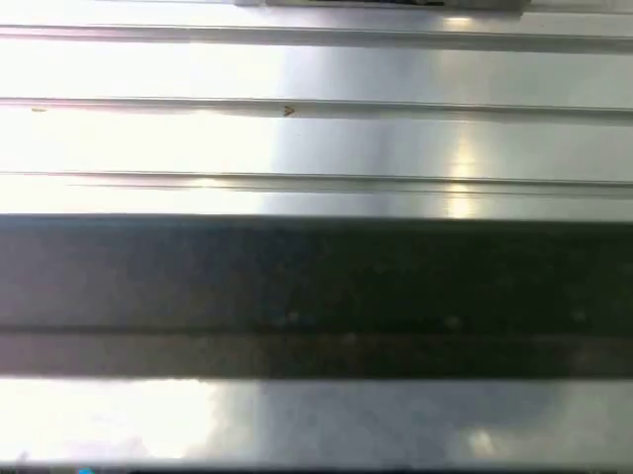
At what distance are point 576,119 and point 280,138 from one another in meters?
0.16

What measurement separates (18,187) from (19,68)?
61 millimetres

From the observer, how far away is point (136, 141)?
0.20 m

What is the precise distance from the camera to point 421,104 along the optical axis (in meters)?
0.21

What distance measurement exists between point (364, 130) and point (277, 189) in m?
0.06

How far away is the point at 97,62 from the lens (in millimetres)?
203

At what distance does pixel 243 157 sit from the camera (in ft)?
0.68

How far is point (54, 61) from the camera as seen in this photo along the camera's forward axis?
0.20 meters

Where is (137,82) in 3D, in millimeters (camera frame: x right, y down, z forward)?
(-92, -83, 203)

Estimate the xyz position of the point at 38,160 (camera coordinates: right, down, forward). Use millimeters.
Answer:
(-145, -43, 204)

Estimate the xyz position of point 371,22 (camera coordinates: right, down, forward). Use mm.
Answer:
(30, -117, 207)

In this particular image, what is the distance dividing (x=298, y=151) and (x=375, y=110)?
0.05 meters

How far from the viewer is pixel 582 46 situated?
207 millimetres

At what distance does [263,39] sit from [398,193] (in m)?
0.11

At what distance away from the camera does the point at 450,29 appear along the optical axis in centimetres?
20.8

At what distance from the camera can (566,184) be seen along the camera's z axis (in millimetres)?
208

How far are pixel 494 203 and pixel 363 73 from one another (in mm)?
98

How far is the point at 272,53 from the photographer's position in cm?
20.6
